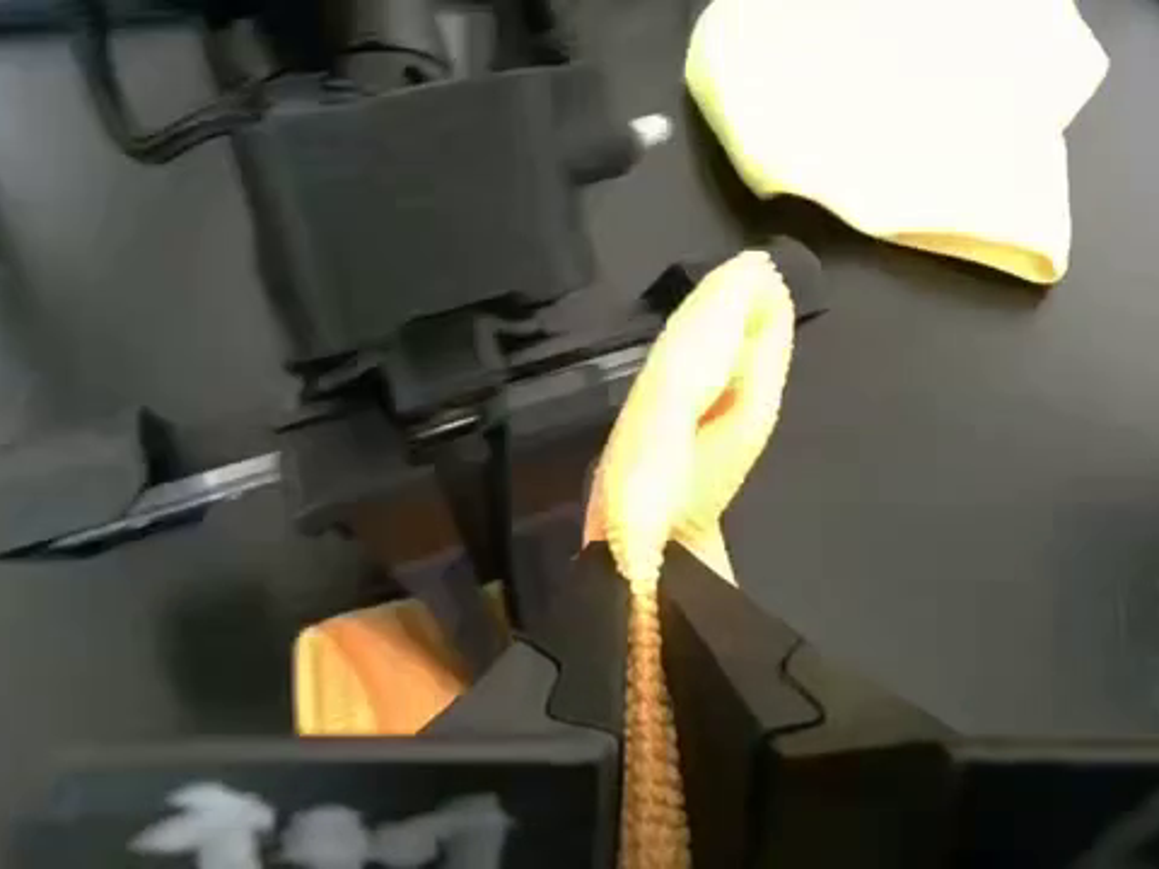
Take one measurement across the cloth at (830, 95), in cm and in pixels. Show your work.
Physical size ~ 16.2 cm
Edge pixels: (687, 67), (1063, 143)
Size in pixels = sqrt((1063 - 687)**2 + (143 - 67)**2) = 384 px
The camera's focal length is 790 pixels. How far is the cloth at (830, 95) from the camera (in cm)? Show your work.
Distance from the camera = focal length * physical size / size in pixels = 790 * 16.2 / 384 = 33.3 cm
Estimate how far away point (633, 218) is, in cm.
31.2
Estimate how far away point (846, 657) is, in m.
0.202
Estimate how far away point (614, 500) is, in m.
0.101
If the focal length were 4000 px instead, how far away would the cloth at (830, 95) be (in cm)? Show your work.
Distance from the camera = focal length * physical size / size in pixels = 4000 * 16.2 / 384 = 168.8 cm
